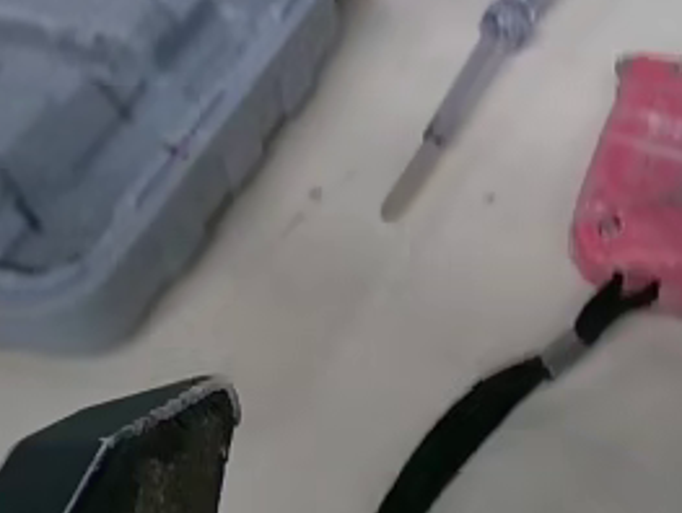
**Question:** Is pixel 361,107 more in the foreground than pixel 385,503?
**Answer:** No.

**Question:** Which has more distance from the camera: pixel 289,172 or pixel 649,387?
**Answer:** Pixel 289,172.

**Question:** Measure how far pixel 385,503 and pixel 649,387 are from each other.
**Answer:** 51 mm.

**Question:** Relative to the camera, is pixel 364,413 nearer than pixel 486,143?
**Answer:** Yes.

